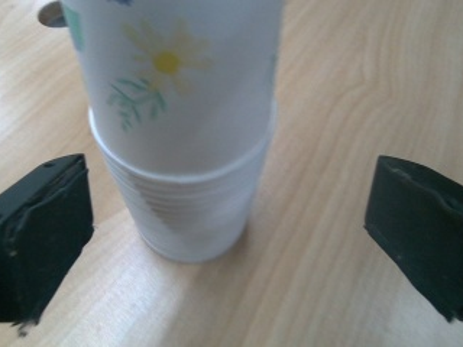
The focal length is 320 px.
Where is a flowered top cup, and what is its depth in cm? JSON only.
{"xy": [177, 55], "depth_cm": 7.2}
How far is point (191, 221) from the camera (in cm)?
13.3
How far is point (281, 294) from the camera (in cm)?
17.9
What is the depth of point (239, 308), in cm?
17.5
